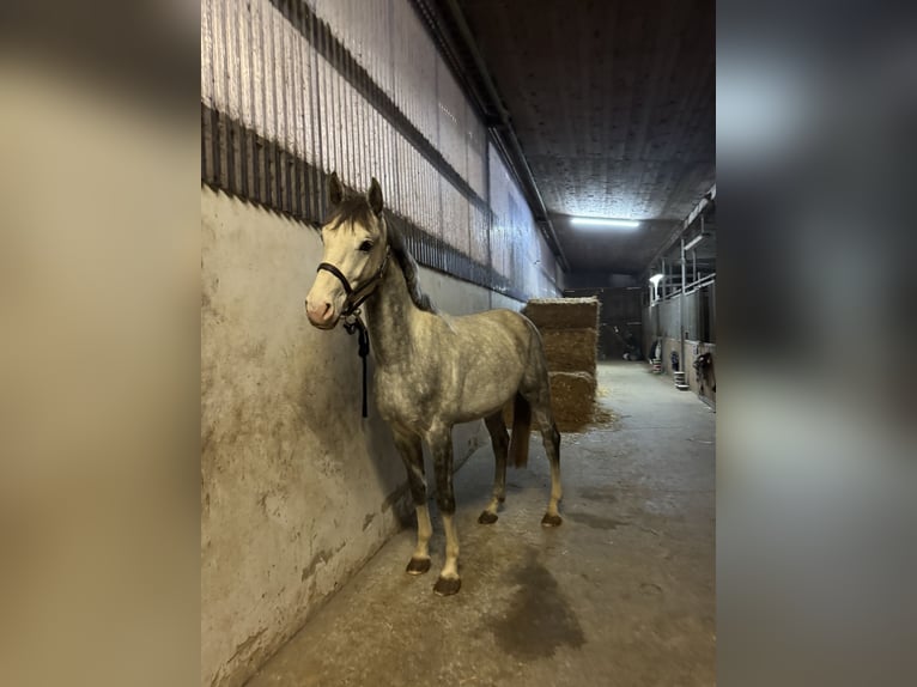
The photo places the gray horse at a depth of 2.57 m.
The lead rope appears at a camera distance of 2.62 m.
